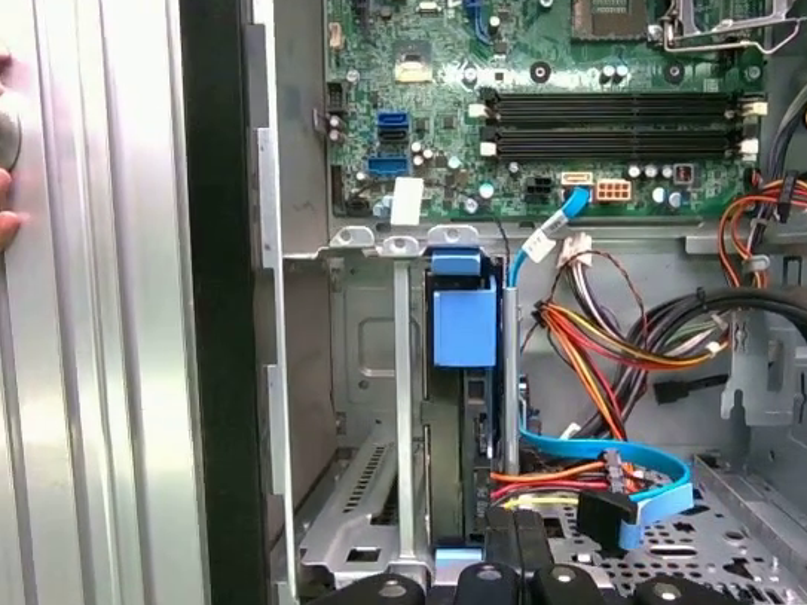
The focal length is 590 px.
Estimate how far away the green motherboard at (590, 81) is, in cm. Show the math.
Actual size ~ 24.0 cm
Edges: (329, 81), (763, 81)
Apparent size = 763 - 329 = 434 px
Distance from the camera = focal length * actual size / apparent size = 590 * 24.0 / 434 = 32.6 cm
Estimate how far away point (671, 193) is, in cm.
33.0
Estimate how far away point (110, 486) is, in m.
0.372
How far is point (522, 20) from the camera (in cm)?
32.2
